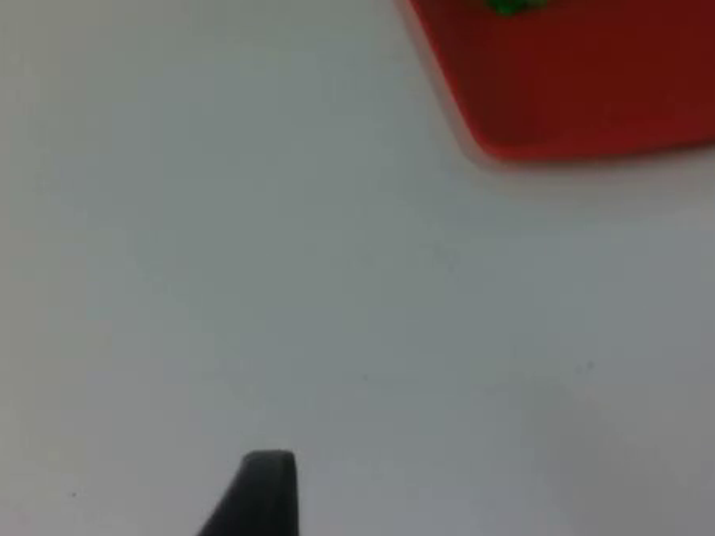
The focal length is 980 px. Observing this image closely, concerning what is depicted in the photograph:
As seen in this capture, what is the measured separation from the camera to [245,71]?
60.2 cm

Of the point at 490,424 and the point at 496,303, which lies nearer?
the point at 490,424

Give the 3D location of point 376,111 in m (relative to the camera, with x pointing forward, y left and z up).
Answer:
(0.574, -0.011, 0.092)

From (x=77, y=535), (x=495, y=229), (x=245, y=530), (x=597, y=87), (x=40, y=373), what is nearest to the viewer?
(x=245, y=530)

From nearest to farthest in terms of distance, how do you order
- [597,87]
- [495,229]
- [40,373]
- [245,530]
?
[245,530]
[40,373]
[495,229]
[597,87]

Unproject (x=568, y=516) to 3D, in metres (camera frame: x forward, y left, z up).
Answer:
(0.417, -0.088, -0.103)

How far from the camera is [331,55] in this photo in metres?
0.608

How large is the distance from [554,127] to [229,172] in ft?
0.605

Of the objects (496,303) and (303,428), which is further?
(496,303)

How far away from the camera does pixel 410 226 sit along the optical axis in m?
0.519

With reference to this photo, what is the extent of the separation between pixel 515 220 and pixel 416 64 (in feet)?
0.446

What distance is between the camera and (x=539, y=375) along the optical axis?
1.509 feet

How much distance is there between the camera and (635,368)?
0.460 metres

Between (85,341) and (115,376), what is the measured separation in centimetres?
2.8

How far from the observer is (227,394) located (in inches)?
18.05

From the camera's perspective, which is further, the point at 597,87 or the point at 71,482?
the point at 597,87

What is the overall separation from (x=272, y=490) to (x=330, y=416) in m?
0.349

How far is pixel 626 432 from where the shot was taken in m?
0.440

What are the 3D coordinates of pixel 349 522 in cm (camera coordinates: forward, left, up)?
(41.8, 0.3, -10.8)

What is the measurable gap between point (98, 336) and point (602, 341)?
0.244 meters

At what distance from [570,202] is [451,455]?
0.164 meters

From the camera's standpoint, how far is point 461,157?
54.9 cm

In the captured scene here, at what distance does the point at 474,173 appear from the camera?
0.541m
